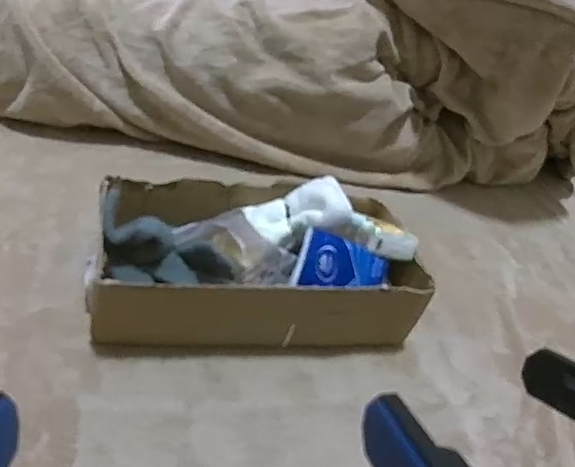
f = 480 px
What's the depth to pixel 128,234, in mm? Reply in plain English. Pixel 128,234 sits about 312 mm away.
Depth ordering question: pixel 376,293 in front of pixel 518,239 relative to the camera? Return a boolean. true
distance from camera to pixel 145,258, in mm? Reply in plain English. Depth: 327 mm.
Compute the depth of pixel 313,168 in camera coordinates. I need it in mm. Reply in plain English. It's 573 mm away.
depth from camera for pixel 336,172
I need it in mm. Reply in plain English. The depth is 585 mm.
